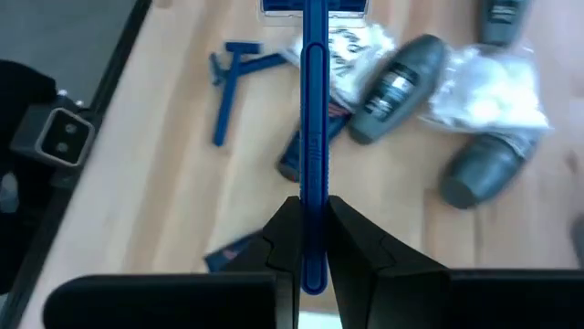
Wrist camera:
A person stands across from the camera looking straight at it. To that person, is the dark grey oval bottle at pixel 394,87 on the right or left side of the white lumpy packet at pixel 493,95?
Right.

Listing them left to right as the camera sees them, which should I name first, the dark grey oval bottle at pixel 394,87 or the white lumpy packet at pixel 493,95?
The dark grey oval bottle.

